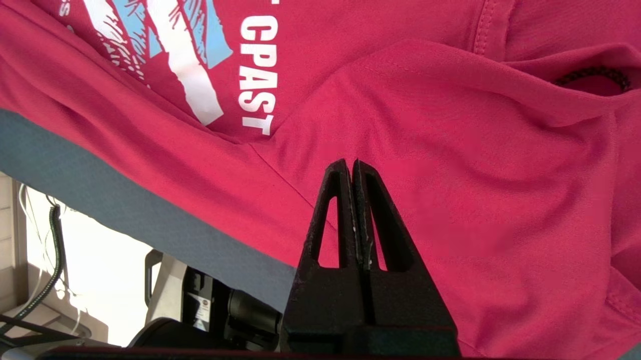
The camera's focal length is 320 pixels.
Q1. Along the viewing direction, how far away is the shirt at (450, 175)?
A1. 18 centimeters.

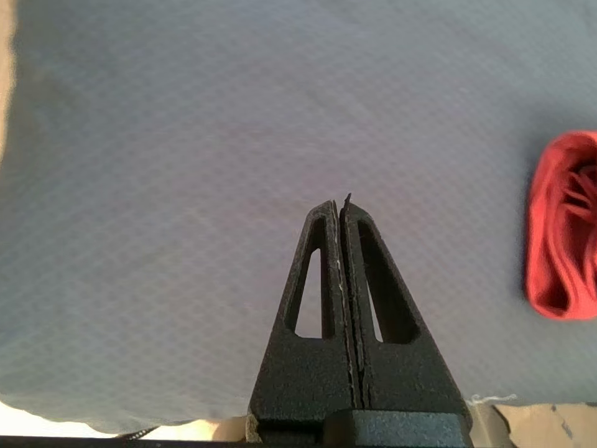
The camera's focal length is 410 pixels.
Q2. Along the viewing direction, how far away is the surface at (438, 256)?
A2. 26 centimeters.

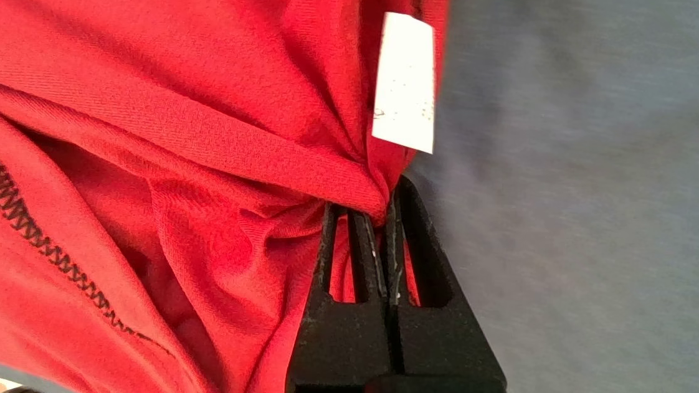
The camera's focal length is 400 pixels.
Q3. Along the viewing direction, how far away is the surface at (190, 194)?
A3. 14 centimeters.

